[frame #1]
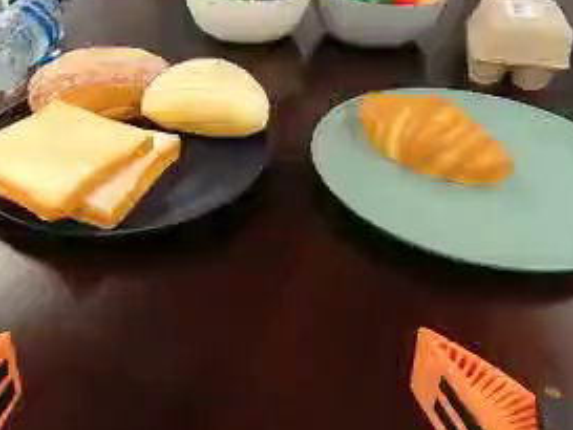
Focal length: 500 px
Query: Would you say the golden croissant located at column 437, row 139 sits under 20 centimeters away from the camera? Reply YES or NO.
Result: NO
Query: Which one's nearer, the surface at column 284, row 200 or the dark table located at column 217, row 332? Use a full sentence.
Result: In this photo, of the surface at column 284, row 200 and the dark table located at column 217, row 332, the one closer to the camera is the dark table located at column 217, row 332.
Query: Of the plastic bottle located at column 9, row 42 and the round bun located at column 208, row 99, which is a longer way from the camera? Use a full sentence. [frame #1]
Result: Ranking the plastic bottle located at column 9, row 42 and the round bun located at column 208, row 99 by depth, the farther comes out as the plastic bottle.
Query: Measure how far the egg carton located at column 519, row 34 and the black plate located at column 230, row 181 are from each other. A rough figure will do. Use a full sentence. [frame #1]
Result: Measured point to point, the egg carton located at column 519, row 34 and the black plate located at column 230, row 181 are 36 centimeters apart.
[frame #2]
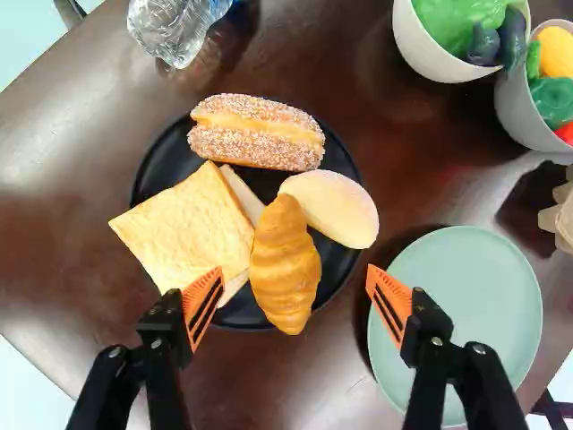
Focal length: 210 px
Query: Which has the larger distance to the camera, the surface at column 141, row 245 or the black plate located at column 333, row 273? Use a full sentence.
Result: Of the two, the surface at column 141, row 245 and the black plate located at column 333, row 273, the farther is the black plate located at column 333, row 273.
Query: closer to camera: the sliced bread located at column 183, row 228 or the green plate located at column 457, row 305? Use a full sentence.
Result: Checking the sliced bread located at column 183, row 228 against the green plate located at column 457, row 305, the one with less depth is the sliced bread.
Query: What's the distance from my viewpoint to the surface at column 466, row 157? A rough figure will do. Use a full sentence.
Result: The surface at column 466, row 157 sits 29 centimeters from the camera.
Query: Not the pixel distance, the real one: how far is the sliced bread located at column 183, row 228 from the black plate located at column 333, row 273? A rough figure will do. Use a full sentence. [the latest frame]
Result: The distance from the sliced bread located at column 183, row 228 to the black plate located at column 333, row 273 is 17 centimeters.
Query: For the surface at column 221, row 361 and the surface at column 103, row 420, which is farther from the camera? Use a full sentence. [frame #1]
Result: Comparing the surface at column 103, row 420 and the surface at column 221, row 361, the more distant object is the surface at column 221, row 361.
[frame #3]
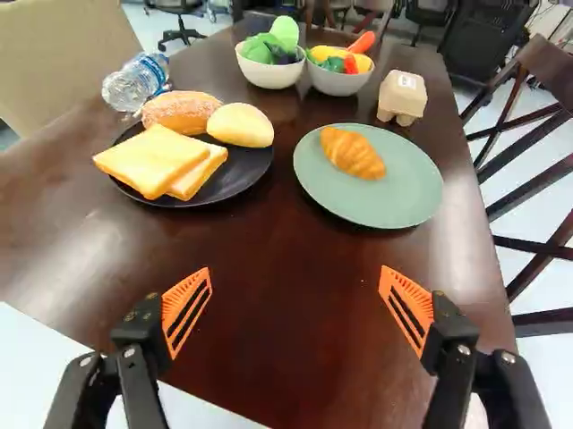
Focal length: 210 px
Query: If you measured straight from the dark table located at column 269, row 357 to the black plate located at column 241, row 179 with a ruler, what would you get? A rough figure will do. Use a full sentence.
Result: Going straight from the dark table located at column 269, row 357 to the black plate located at column 241, row 179 covers 25 centimeters.
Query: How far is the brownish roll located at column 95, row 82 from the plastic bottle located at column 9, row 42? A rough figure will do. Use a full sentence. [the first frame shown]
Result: The actual distance between the brownish roll located at column 95, row 82 and the plastic bottle located at column 9, row 42 is close to 14 centimeters.
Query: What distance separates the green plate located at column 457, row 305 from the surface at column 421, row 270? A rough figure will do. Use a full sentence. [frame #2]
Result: The segment joining the green plate located at column 457, row 305 and the surface at column 421, row 270 has a length of 7 centimeters.
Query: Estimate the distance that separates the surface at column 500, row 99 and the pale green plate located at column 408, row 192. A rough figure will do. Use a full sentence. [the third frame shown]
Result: From the surface at column 500, row 99 to the pale green plate located at column 408, row 192 it is 329 centimeters.
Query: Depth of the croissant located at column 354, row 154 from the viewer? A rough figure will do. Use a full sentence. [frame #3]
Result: Judging by eye, the croissant located at column 354, row 154 is 35 centimeters from the camera.
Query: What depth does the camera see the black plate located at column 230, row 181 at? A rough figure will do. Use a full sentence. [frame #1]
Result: From the lens, the black plate located at column 230, row 181 is about 40 centimeters away.
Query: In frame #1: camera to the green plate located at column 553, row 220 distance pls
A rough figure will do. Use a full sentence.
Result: The depth of the green plate located at column 553, row 220 is 40 centimeters.
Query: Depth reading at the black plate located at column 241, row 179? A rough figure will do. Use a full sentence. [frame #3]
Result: The depth of the black plate located at column 241, row 179 is 34 centimeters.
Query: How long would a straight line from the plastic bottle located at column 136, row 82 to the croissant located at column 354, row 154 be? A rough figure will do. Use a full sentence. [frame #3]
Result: The distance from the plastic bottle located at column 136, row 82 to the croissant located at column 354, row 154 is 43 centimeters.
